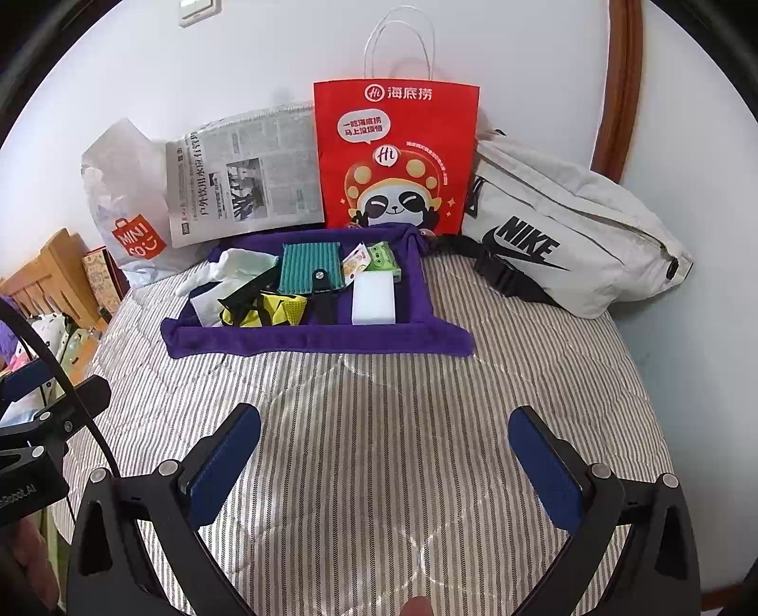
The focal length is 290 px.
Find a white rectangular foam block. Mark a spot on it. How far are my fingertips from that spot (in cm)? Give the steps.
Where the fingertips would meet: at (387, 402), depth ≈ 12.9 cm
White rectangular foam block: at (372, 289), depth ≈ 35.3 cm
Forward = object depth − fingertip depth = 35.3 − 12.9 = 22.4 cm
Right of the fingertips ≈ -1.7 cm
Down from the fingertips ≈ -7.6 cm
Straight-line distance = √(forward² + right² + down²) = √(22.4² + (-1.7)² + (-7.6)²) = 23.7 cm
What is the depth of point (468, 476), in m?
0.24
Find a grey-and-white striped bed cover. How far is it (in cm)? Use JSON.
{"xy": [383, 486], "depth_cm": 23.6}
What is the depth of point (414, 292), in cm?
36.3
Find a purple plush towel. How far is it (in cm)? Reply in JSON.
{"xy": [417, 332], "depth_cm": 31.8}
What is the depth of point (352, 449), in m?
0.26
